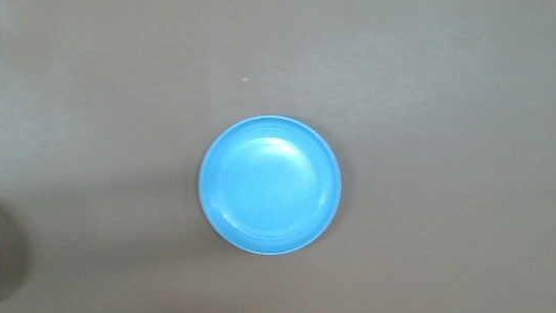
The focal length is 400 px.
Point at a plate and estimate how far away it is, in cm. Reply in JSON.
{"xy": [269, 185], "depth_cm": 57.1}
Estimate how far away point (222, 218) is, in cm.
57.6
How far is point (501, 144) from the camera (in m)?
0.554
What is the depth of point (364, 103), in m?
0.557
